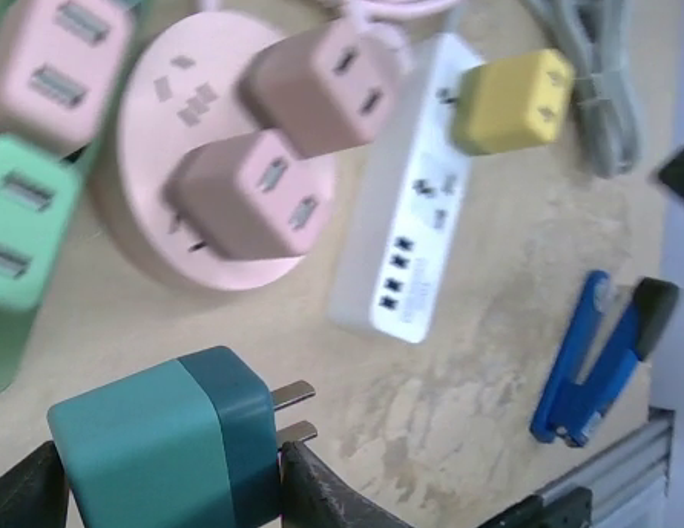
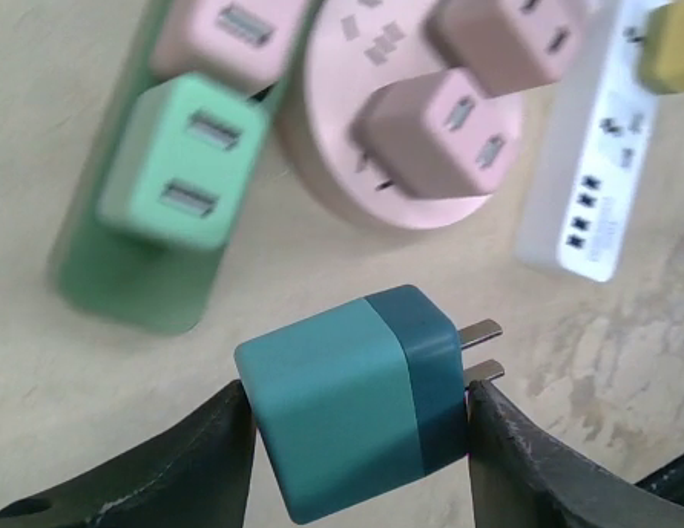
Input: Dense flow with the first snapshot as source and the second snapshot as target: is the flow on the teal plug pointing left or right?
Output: right
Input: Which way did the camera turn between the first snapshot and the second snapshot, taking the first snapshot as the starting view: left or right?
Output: left
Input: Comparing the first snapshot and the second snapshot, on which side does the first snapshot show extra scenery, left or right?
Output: right
